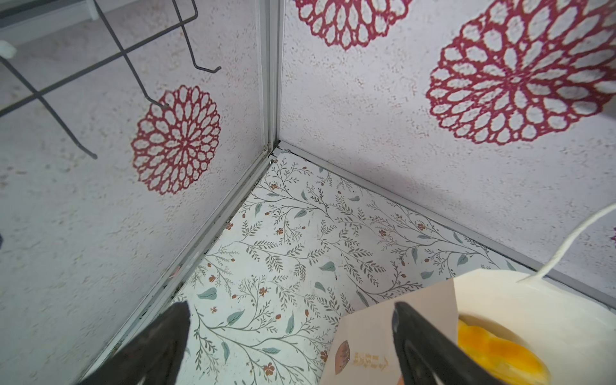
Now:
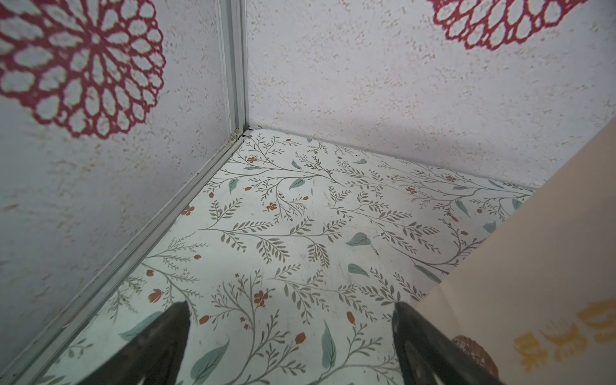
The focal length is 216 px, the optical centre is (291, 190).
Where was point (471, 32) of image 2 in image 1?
[460, 127]
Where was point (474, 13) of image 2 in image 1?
[464, 116]
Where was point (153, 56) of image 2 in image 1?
[213, 131]
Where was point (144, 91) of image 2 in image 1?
[207, 153]
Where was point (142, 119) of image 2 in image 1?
[206, 168]
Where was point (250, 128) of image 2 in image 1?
[279, 146]
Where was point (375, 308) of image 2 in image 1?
[321, 311]
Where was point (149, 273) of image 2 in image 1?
[209, 265]
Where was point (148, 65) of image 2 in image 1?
[210, 138]
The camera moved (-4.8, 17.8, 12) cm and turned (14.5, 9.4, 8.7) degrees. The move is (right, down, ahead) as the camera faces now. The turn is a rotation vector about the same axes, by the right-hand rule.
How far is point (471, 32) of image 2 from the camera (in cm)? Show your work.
Same point in image 1: (460, 127)
Lens distortion: small, but non-square pixels can throw off triangulation
Estimated depth ≈ 31.6 cm
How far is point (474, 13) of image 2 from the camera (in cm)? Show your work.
Same point in image 1: (464, 116)
Lens distortion: small, but non-square pixels can throw off triangulation
Estimated depth ≈ 30.4 cm
